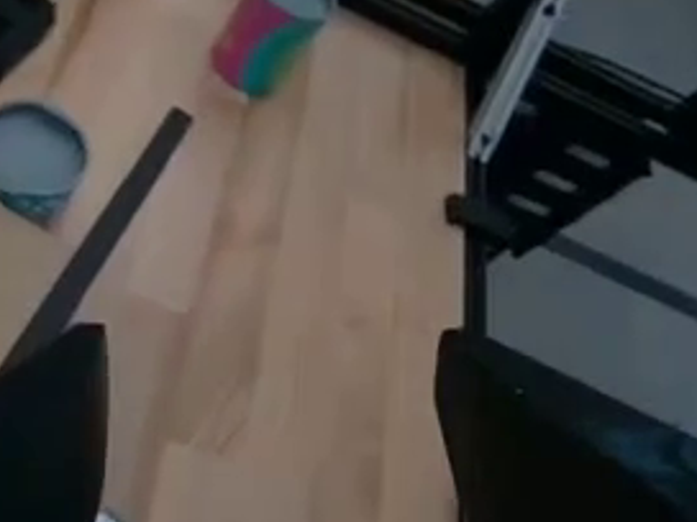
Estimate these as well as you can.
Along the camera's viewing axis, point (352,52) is 723 millimeters out.
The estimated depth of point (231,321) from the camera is 524 millimeters.
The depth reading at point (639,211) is 2414 millimeters.
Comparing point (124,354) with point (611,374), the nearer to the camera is point (124,354).
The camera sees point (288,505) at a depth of 484 millimeters.
